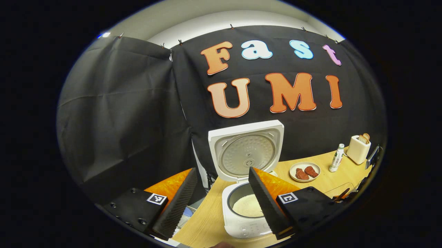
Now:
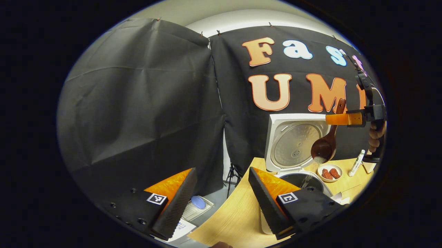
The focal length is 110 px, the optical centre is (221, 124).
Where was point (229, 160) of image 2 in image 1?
[204, 169]
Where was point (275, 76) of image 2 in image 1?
[233, 82]
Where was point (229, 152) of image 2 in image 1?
[201, 162]
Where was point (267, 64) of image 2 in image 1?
[225, 70]
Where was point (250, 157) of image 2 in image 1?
hidden
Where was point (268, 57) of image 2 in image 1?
[225, 63]
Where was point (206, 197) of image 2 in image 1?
[192, 207]
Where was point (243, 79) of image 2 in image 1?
[203, 88]
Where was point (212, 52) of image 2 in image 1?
[172, 65]
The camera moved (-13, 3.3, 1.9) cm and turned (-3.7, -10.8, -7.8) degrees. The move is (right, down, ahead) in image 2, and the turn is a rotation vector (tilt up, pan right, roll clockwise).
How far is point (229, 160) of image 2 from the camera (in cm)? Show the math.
Same point in image 1: (204, 169)
Lens distortion: too large to triangulate
Depth ≈ 117.7 cm
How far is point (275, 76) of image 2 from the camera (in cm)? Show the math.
Same point in image 1: (233, 82)
Lens distortion: too large to triangulate
Depth ≈ 68.7 cm
